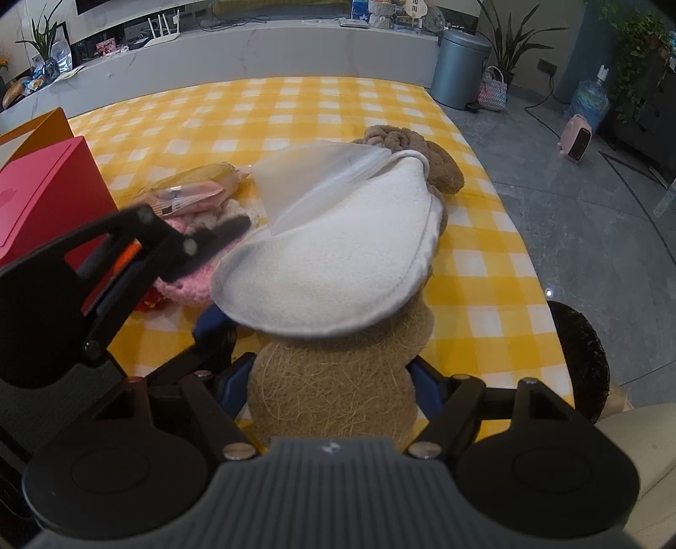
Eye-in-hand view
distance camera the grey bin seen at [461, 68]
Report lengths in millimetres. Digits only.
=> 1145
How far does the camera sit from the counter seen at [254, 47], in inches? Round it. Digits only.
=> 48
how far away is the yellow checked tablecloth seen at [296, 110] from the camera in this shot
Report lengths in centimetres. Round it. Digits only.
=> 38
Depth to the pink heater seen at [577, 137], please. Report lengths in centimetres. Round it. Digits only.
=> 108
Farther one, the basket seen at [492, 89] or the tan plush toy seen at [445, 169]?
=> basket
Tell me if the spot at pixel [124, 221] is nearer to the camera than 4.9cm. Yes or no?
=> no
